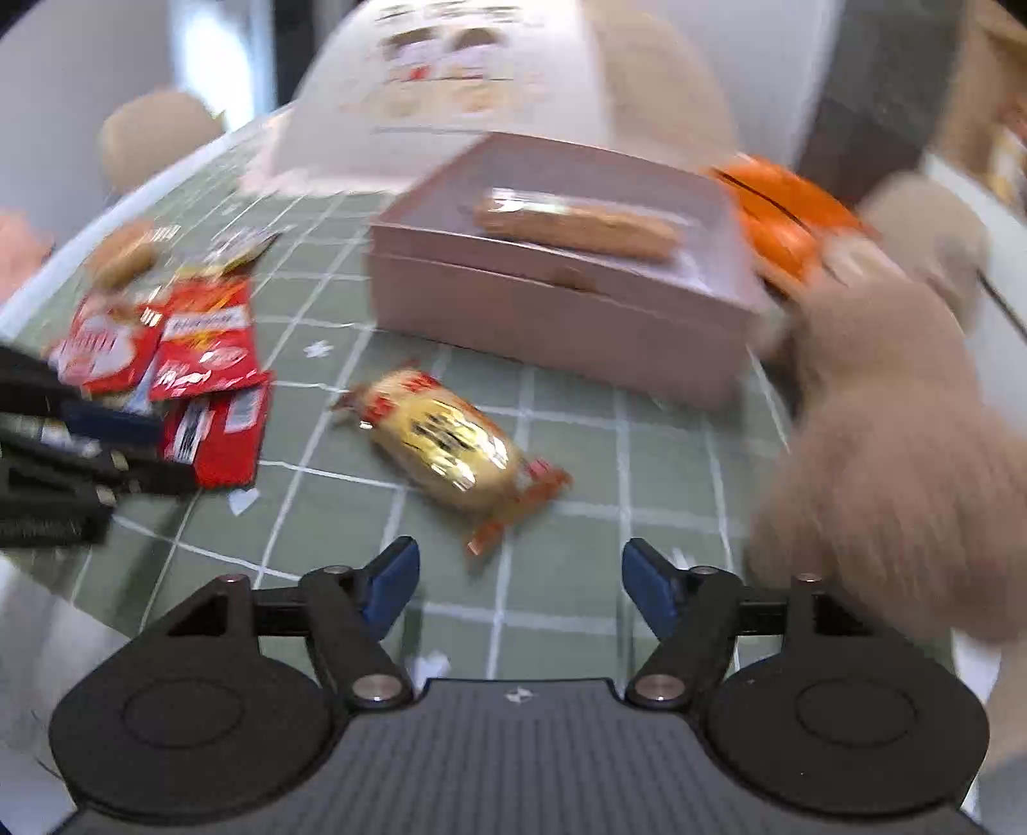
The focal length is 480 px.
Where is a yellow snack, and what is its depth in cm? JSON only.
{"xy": [436, 436], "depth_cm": 18.4}
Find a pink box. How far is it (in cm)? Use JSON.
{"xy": [661, 331], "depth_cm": 21.4}
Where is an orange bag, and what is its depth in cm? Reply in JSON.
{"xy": [786, 216], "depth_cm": 31.5}
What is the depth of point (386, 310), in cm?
25.0
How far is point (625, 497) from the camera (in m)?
0.203
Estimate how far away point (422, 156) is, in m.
0.391
